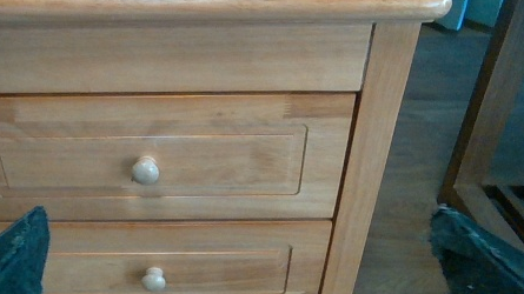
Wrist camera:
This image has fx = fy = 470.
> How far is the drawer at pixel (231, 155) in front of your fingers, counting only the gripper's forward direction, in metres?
0.280 m or so.
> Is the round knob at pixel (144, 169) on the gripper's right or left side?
The round knob at pixel (144, 169)? left.
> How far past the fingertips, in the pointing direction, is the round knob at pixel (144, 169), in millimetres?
Approximately 266 mm.
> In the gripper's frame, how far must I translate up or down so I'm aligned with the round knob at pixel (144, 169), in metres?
Move 0.186 m down.
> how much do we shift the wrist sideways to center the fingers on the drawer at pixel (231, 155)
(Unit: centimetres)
That's 2.6 cm right.
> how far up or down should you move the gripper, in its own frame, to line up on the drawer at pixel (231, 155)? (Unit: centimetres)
The gripper should go 18.1 cm down.
